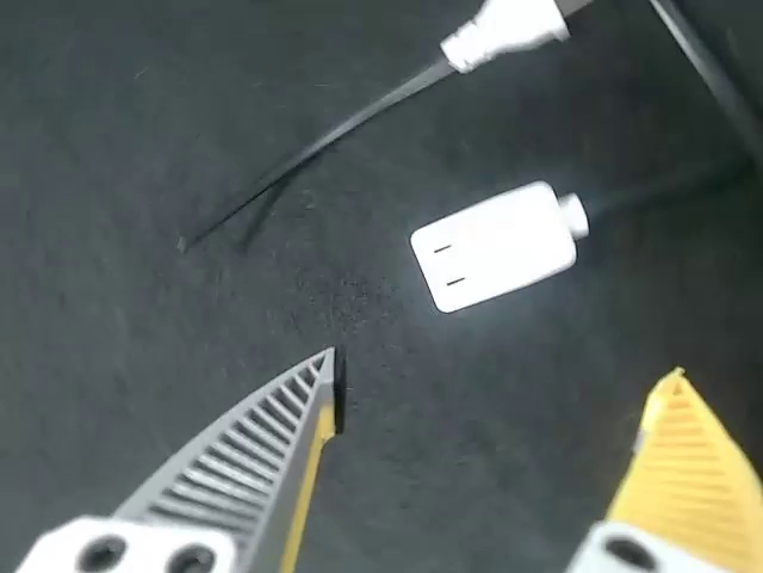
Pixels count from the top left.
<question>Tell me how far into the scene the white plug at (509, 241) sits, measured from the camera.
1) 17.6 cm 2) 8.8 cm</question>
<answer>1</answer>
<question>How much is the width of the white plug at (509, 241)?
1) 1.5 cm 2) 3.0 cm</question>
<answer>2</answer>
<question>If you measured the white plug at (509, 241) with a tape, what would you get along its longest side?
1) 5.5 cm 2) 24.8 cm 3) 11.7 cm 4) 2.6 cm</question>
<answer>1</answer>
